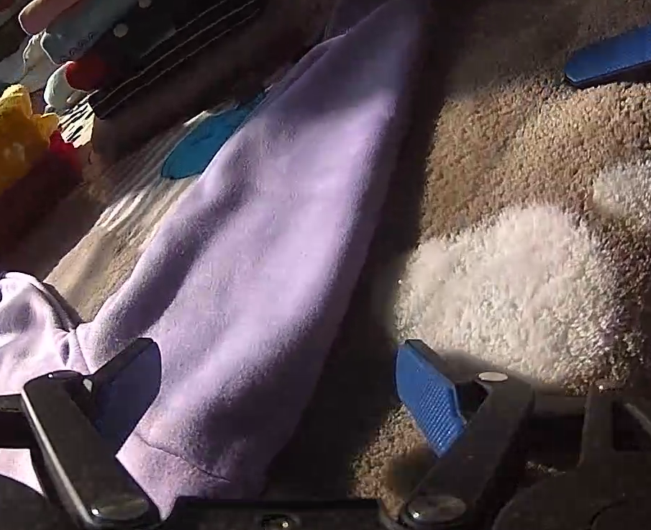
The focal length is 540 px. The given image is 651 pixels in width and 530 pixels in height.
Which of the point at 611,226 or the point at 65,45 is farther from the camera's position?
the point at 65,45

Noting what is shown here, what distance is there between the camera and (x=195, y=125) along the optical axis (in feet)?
1.31

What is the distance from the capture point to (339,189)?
20.6 centimetres

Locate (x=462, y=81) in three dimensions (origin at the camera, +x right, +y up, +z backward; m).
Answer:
(0.063, 0.082, -0.227)

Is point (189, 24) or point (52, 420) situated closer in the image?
point (52, 420)

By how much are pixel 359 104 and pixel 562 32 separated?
0.10 meters

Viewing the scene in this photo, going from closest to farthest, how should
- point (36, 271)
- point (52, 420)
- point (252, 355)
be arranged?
point (52, 420), point (252, 355), point (36, 271)

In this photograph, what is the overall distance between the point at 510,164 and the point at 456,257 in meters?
0.04

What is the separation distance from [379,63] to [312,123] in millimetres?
46

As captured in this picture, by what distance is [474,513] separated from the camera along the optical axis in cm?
6.0

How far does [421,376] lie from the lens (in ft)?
0.39

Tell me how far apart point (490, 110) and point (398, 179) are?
48 millimetres

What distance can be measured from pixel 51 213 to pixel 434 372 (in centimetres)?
47.3

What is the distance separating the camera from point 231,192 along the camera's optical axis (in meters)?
0.25

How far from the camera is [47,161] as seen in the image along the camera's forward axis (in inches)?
18.61

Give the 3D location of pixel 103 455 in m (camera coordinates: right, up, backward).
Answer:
(-0.032, -0.029, -0.071)

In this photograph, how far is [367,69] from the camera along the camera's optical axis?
25.4 cm

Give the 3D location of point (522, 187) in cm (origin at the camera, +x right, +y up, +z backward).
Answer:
(6.7, 2.5, -17.1)

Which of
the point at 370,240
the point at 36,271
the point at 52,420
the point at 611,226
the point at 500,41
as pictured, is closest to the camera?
the point at 52,420

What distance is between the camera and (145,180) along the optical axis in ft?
1.25

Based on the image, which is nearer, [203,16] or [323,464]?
[323,464]

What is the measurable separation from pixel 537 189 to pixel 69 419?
151 mm

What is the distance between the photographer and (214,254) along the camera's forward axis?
0.753 feet
